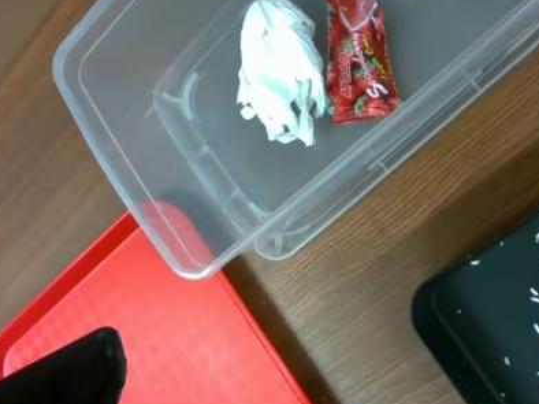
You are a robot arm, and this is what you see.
Measure the width of the white tissue from the image. Roughly is fine. Answer: 6 centimeters
What does the white tissue measure lengthwise? Roughly is fine. Answer: 10 centimeters
So how far is the black tray at (475, 312) from the white tissue at (281, 60)? Roughly is fine. Answer: 22 centimeters
